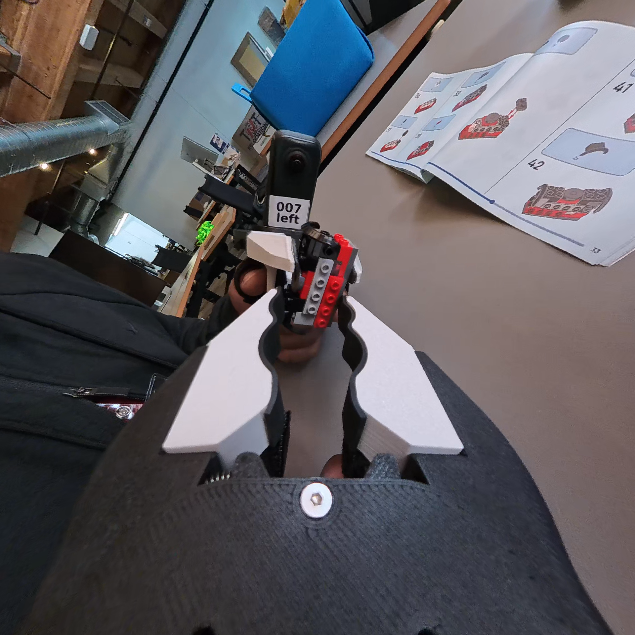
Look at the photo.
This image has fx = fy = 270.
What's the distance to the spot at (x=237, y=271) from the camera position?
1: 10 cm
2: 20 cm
2

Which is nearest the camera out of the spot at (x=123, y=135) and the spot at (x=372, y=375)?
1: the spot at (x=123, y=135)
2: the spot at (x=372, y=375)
2

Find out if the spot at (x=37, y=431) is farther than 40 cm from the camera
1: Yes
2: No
2

